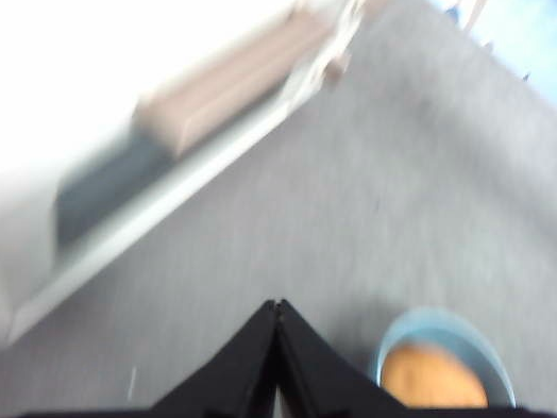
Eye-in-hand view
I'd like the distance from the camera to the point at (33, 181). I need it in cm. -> Estimated at 19.4 cm.
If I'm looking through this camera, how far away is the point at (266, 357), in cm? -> Roughly 10.1 cm.
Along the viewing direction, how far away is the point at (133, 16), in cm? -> The depth is 17.6 cm.
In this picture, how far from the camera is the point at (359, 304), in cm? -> 42.9 cm or so.
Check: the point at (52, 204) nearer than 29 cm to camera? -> yes
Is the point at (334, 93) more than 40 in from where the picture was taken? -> no
